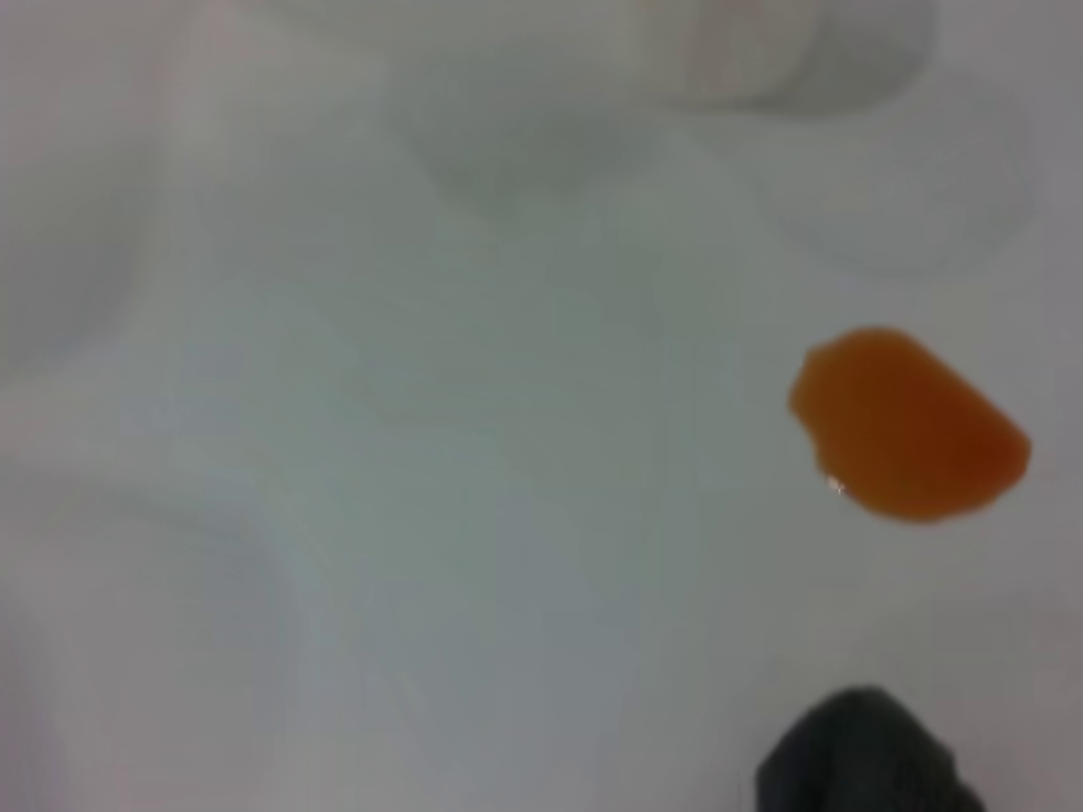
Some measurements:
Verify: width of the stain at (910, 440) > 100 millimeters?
No.
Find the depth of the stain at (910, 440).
About 264 millimeters.
